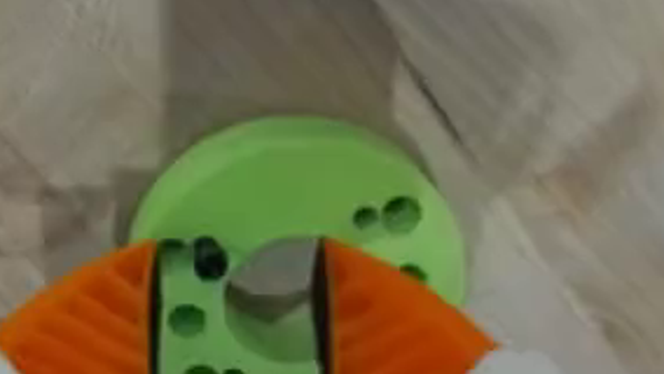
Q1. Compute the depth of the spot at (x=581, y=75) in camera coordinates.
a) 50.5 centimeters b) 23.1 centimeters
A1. b

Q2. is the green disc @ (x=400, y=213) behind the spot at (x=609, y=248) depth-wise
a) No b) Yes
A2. a

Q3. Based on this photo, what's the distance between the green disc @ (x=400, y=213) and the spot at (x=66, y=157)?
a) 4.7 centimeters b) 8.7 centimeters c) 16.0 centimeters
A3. b

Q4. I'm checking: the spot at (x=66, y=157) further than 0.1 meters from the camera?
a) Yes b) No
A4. a

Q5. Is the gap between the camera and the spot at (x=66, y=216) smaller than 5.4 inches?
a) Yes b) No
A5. b

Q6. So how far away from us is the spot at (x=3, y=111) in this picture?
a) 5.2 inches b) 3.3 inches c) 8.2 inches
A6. c

